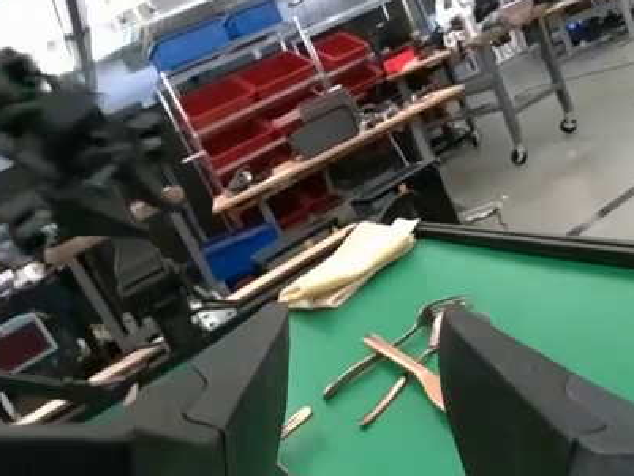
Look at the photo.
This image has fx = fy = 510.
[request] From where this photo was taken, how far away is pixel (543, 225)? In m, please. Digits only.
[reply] 2.76
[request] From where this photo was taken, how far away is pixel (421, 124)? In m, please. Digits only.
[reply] 3.71
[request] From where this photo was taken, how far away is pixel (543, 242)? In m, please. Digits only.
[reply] 0.56
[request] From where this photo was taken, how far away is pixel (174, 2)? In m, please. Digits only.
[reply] 3.82
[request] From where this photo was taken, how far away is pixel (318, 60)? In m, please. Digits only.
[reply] 3.74
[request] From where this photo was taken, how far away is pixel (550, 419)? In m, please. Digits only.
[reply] 0.06
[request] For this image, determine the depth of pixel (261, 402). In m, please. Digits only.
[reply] 0.08
